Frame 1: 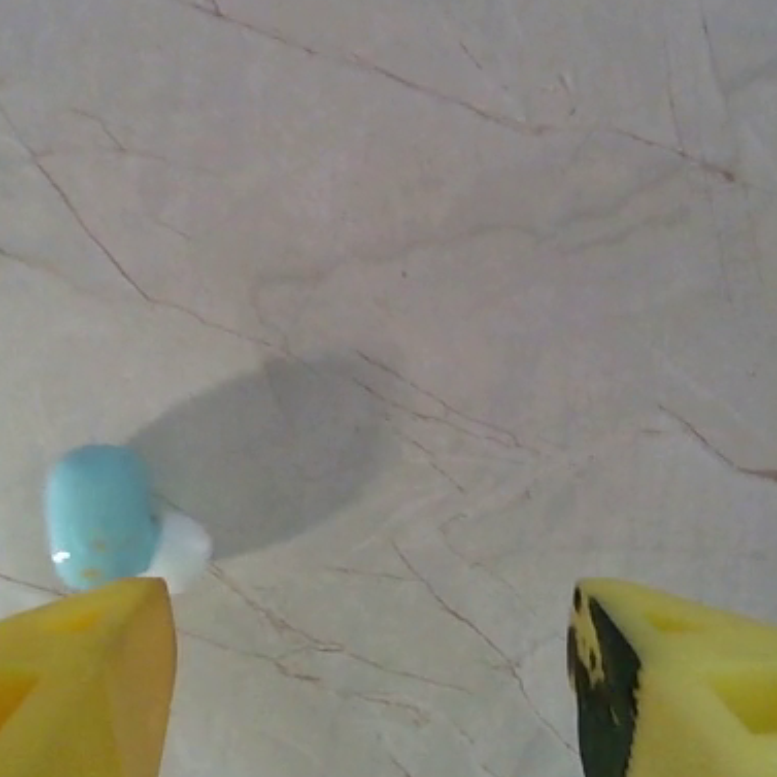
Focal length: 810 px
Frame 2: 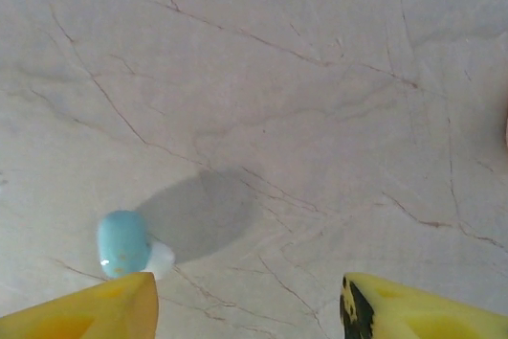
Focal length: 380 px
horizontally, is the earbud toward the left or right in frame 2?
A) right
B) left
B)

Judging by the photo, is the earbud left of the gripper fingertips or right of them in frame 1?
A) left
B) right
A)

